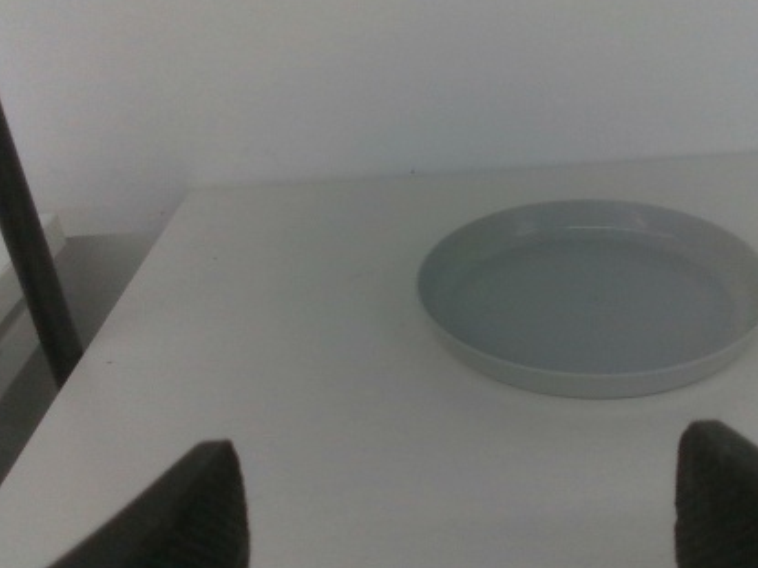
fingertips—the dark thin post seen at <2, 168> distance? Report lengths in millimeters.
364 mm

